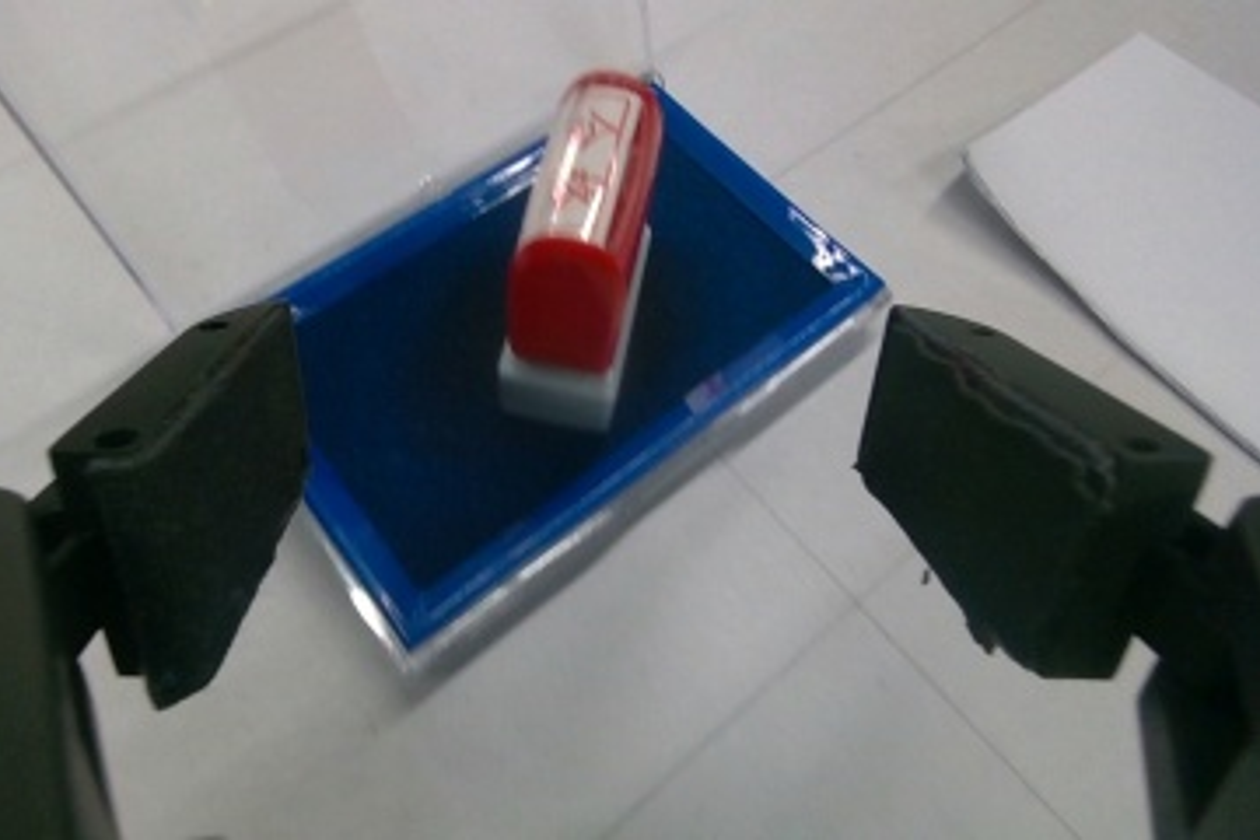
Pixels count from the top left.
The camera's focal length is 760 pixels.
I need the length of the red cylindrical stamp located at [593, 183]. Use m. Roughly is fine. 0.05
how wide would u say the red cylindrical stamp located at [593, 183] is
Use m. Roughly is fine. 0.02
